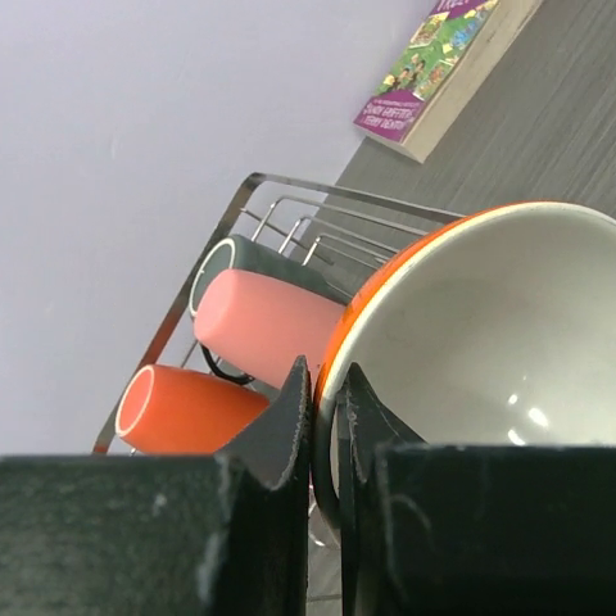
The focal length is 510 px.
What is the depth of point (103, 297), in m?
0.53
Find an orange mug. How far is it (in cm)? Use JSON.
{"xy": [175, 410], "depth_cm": 36.8}
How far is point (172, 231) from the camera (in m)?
0.53
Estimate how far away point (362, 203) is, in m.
0.51
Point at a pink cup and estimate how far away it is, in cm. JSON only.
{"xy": [259, 321], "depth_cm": 32.2}
